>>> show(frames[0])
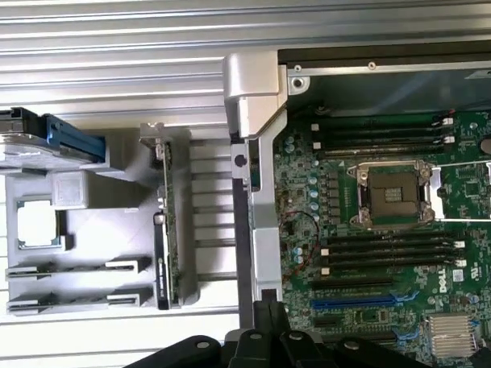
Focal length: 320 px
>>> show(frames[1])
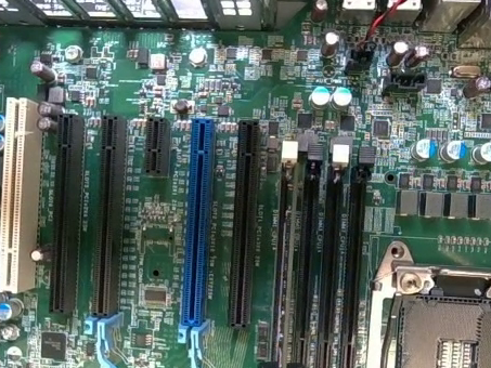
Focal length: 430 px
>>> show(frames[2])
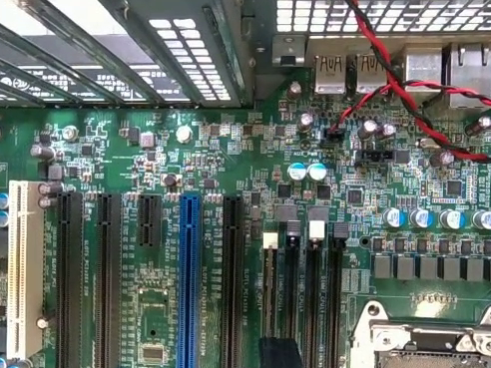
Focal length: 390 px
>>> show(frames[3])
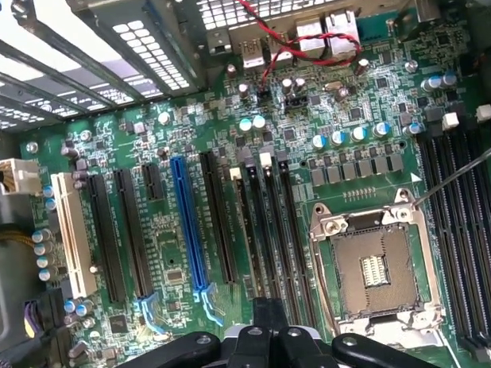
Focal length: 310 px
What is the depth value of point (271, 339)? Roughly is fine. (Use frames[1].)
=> ~187 mm
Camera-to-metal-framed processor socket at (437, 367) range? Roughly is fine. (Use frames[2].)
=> ~180 mm
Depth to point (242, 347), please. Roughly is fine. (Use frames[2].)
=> ~189 mm
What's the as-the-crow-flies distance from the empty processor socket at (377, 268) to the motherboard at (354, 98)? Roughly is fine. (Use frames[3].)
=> ~115 mm
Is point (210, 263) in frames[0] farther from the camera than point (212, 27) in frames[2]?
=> Yes
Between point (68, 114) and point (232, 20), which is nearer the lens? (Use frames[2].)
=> Point (232, 20)
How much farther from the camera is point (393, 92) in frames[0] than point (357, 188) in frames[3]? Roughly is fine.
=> 79 mm
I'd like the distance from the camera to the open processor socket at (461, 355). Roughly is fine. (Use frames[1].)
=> ~180 mm
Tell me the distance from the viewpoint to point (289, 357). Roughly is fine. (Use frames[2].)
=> ~126 mm
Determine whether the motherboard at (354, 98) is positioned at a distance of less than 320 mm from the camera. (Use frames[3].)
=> Yes
